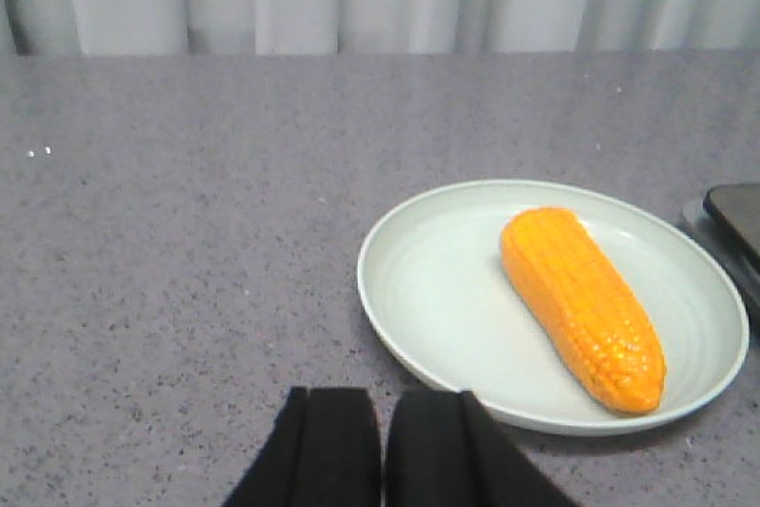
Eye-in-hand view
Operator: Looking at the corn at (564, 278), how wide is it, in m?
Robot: 0.044 metres
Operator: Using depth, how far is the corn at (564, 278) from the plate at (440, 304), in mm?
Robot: 70 millimetres
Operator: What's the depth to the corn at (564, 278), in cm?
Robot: 34.6 centimetres
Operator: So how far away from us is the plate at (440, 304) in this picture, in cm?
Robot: 38.1 centimetres
